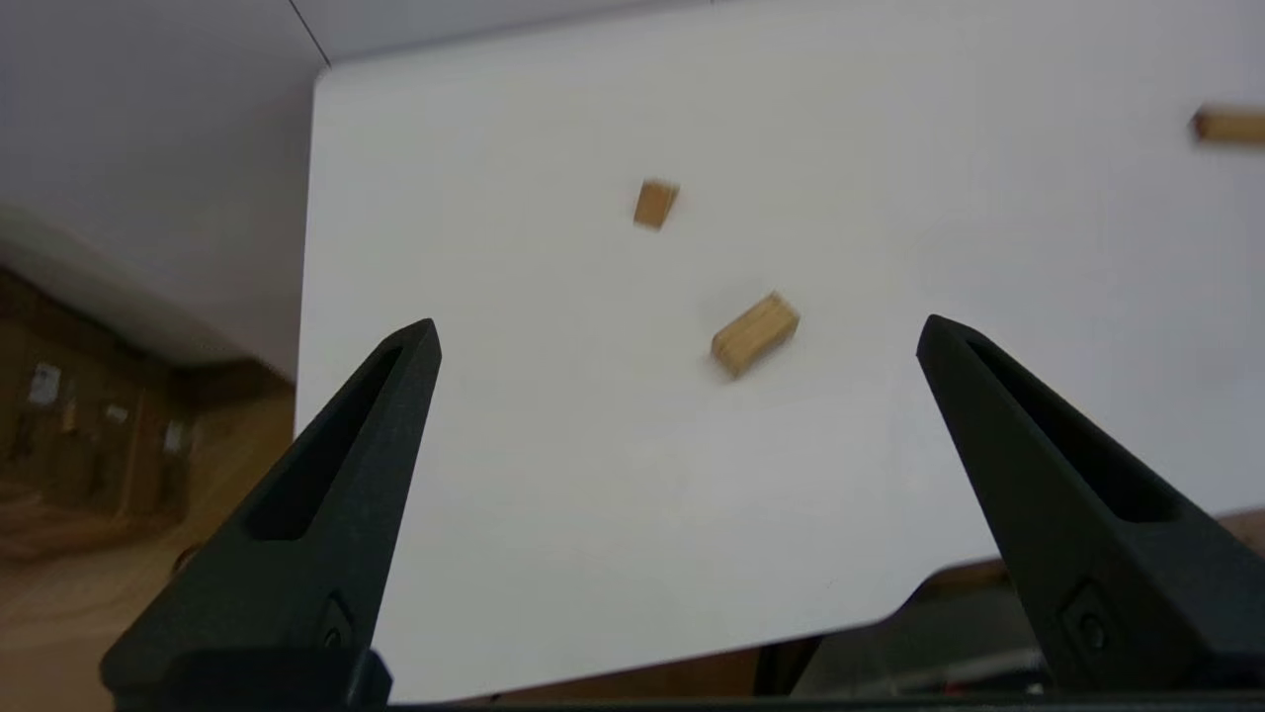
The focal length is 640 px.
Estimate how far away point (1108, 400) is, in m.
0.464
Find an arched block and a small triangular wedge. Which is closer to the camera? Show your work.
Arched block: at (755, 333), depth ≈ 46.4 cm
Small triangular wedge: at (655, 204), depth ≈ 53.8 cm
Depths: 46.4 < 53.8
Answer: arched block
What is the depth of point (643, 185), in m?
0.537
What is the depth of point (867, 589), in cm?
42.2
